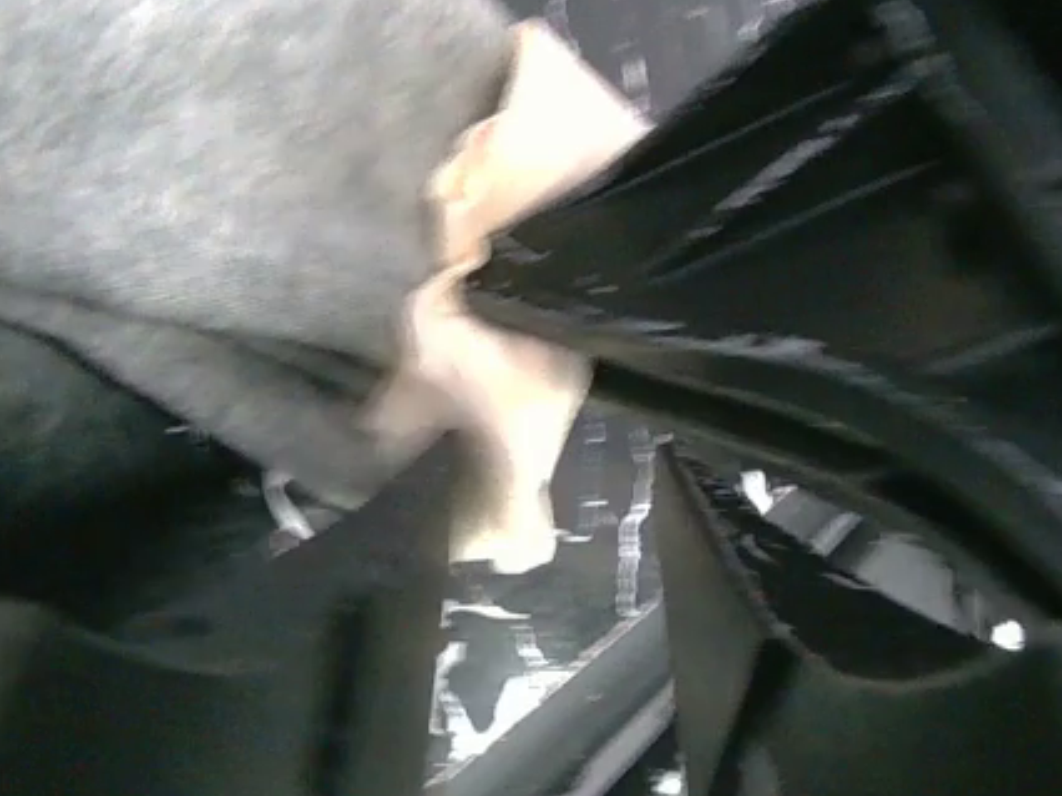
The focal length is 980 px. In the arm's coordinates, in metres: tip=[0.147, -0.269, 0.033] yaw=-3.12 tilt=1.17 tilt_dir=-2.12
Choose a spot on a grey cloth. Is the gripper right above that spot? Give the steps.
Grey cloth: pixel (133, 66)
Where the gripper would land: (515, 460)
Offset right in the image ~ -0.057 m
Offset up in the image ~ 0.051 m
Image right, in the arm's axes = (cos(yaw), sin(yaw)) = (cos(-3.12), sin(-3.12)) = (-1.000, -0.022)
Image up, in the arm's axes = (-sin(yaw), cos(yaw)) = (0.022, -1.000)
Move = offset right * image right + offset up * image up = -0.057 * (-1.000, -0.022) + 0.051 * (0.022, -1.000) = (0.058, -0.050) m
Goal = tip + move = (0.147, -0.269) + (0.058, -0.050) = (0.205, -0.319) m
Length of the move = sqrt(0.058**2 + (-0.050)**2) = 0.077 m
Lined up (within 0.02 m)? 0.077 >= 0.02, so no
